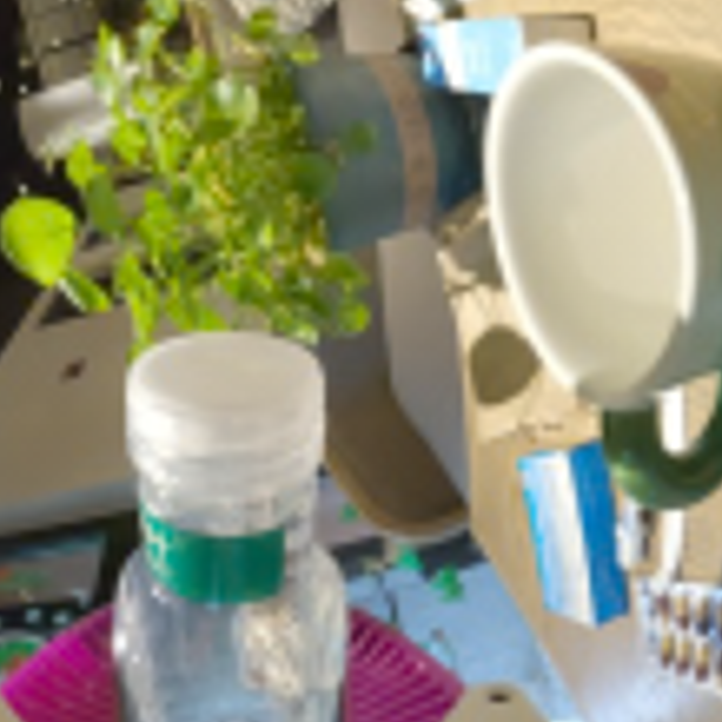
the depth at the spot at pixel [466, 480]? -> Approx. 110.5 centimeters
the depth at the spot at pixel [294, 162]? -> Approx. 30.0 centimeters
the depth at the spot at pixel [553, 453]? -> Approx. 31.1 centimeters
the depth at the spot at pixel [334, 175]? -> Approx. 31.0 centimeters
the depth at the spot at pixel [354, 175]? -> Approx. 31.8 centimeters
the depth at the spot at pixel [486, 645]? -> Approx. 118.8 centimeters
